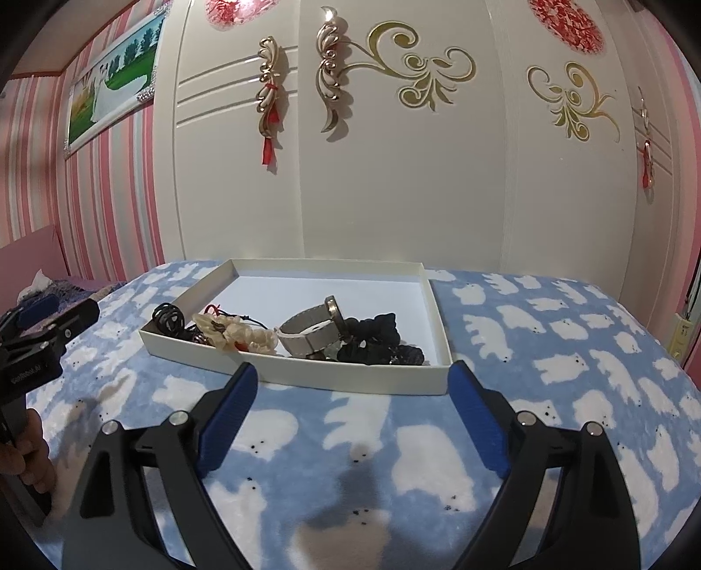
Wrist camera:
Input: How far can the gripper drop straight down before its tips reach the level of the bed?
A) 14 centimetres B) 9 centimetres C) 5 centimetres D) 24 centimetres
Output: B
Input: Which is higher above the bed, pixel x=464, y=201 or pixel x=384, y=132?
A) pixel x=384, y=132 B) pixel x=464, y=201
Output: A
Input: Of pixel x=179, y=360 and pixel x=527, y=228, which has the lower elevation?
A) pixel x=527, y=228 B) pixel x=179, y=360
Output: B
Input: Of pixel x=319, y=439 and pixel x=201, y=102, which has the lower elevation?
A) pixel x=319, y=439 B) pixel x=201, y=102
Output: A
